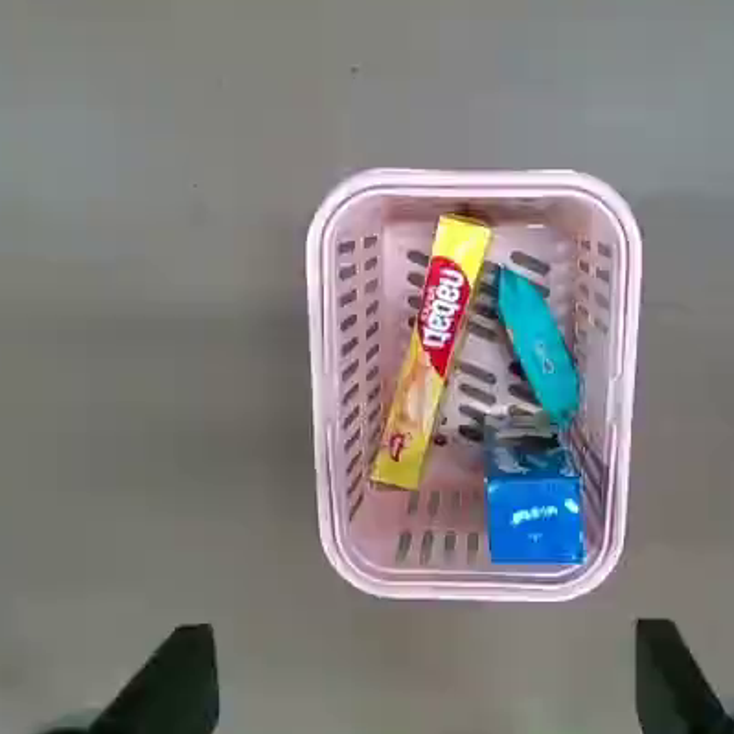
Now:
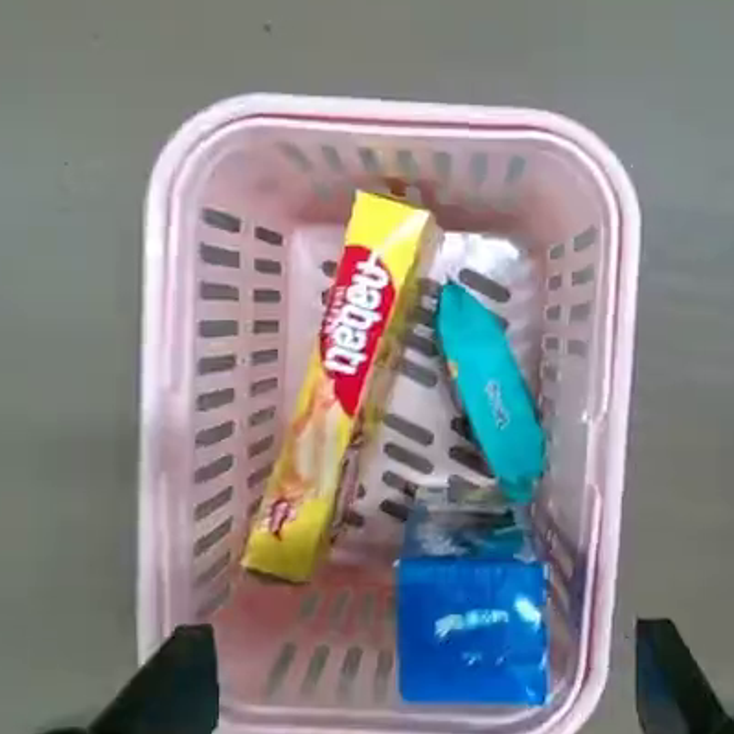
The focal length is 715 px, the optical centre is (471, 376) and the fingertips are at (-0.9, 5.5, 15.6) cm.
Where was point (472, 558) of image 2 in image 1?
[533, 474]
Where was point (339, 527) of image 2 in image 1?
[432, 448]
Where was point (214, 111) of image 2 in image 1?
[348, 184]
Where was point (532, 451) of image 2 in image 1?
[570, 391]
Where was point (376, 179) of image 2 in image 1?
[451, 204]
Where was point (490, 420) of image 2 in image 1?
[538, 369]
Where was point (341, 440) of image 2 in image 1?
[435, 393]
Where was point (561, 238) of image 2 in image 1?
[588, 236]
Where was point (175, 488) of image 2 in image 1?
[335, 439]
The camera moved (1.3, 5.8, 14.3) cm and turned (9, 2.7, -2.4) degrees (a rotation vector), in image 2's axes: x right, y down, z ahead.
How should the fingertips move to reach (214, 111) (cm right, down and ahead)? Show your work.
Match in image 1: (348, 184)
Lens distortion: small
Without the rotation = (348, 184) rotated by (-9, -2.7, 2.4) degrees = (323, 294)
Disparity in y = 294 - 111 = 183 px
Pixels from centre = 294 - 376 = -82 px
Depth = (focal length × move down - pixels from centre × move ahead) / disparity = (715 × 5.8 - (-82) × 14.3) / 183 = (4147 - (-1172.6)) / 183 = 5319.6 / 183 = 29.1 cm
Right of the camera ≈ -10.6 cm
Down from the camera ≈ -10.9 cm
From the fingertips = (right, down, depth) - fingertips = (-10.6, -10.9, 29.1) - (-0.9, 5.5, 15.6) = (-9.7, -16.4, 13.5) cm
Between the fingers? no
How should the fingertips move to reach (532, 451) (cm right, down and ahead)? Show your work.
Match in image 1: (570, 391)
Lens distortion: small
Without the rotation = (570, 391) rotated by (-9, -2.7, 2.4) degrees = (534, 508)
Disparity in y = 508 - 451 = 57 px
Pixels from centre = 508 - 376 = 132 px
Depth = (focal length × move down - pixels from centre × move ahead) / disparity = (715 × 5.8 - 132 × 14.3) / 57 = (4147 - 1887.6) / 57 = 2259.4 / 57 = 39.6 cm
Right of the camera = (x - centre x) × depth / focal length = (532 - 471) × 39.6 / 715 = 3.4 cm
Down from the camera = (y - centre y) × depth / focal length = (451 - 376) × 39.6 / 715 = 4.2 cm
From the fingertips = (right, down, depth) - fingertips = (3.4, 4.2, 39.6) - (-0.9, 5.5, 15.6) = (4.3, -1.3, 24.0) cm
Between the fingers? no
